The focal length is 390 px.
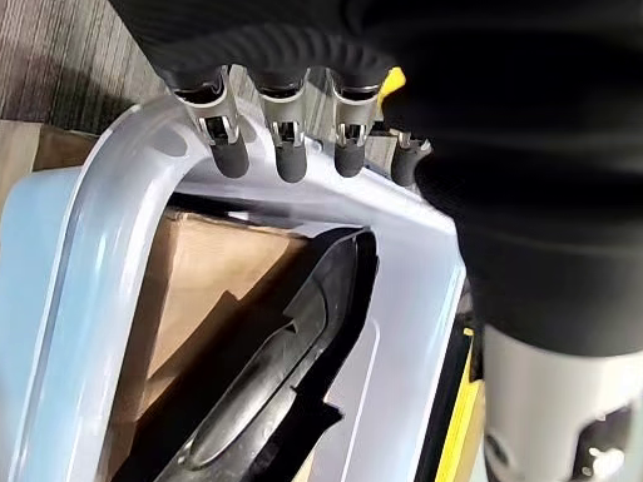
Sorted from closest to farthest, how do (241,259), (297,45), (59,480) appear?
(297,45) → (59,480) → (241,259)

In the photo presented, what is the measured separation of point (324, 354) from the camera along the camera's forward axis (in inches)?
15.96

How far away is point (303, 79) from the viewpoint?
130 mm

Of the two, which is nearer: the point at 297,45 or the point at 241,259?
the point at 297,45

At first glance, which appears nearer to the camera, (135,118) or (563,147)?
(563,147)

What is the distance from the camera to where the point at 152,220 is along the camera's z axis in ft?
0.485

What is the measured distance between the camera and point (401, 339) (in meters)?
0.487

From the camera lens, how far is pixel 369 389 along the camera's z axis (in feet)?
1.632

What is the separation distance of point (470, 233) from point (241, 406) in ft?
0.920

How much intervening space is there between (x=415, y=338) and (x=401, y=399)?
0.078 meters

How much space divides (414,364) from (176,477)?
31.0 centimetres

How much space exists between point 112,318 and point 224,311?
0.137 metres

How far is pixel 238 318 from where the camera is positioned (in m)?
0.293

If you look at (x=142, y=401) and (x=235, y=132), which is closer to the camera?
(x=235, y=132)

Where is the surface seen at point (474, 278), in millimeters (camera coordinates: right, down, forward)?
(27, 7, 70)

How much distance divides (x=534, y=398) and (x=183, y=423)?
0.230 meters

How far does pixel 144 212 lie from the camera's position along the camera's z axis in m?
0.145

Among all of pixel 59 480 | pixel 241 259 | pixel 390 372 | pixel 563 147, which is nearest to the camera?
pixel 563 147

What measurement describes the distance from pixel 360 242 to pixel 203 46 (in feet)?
1.107

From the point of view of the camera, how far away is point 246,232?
0.280 m

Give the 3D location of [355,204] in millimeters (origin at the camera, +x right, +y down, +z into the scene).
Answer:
(25, -26, 290)

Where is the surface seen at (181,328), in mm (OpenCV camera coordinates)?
(-91, 57, 249)

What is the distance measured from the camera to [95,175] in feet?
0.464
